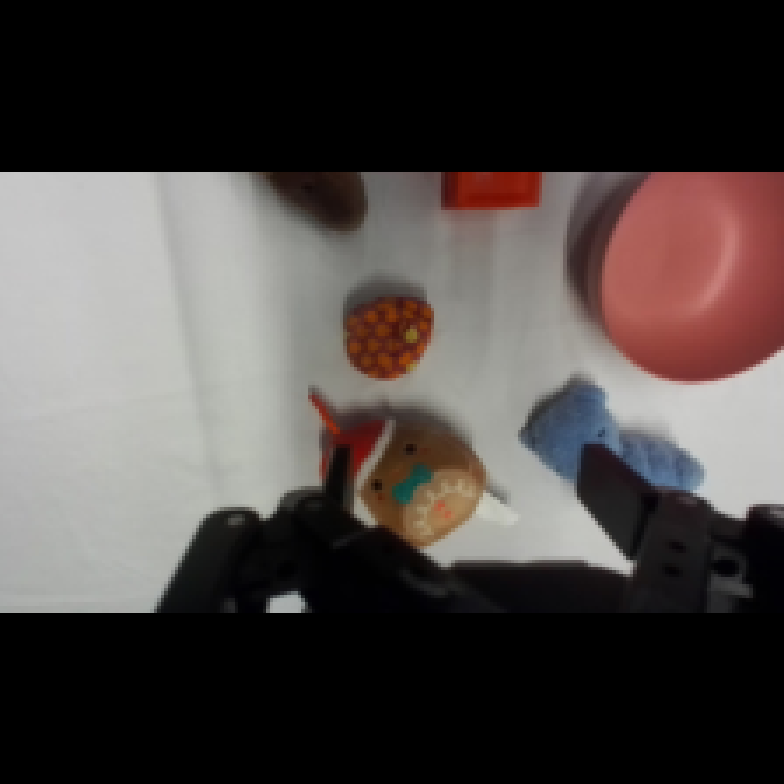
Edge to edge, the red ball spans 2.5 in.
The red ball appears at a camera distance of 12.2 in.
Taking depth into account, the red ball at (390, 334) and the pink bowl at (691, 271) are 10.1 in apart.
